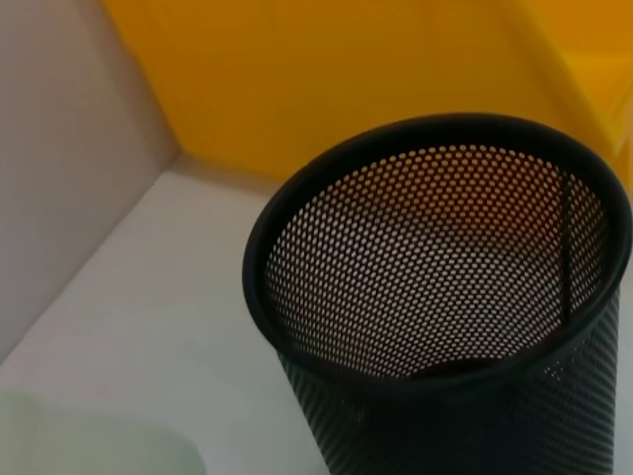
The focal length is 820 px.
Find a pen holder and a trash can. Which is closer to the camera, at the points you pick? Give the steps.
Pen holder: pixel (453, 355), depth ≈ 26.3 cm
Trash can: pixel (472, 464), depth ≈ 17.1 cm
Depths: 17.1 < 26.3
Closer to the camera: trash can
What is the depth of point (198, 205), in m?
0.365
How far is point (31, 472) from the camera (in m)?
0.246
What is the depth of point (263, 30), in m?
0.285
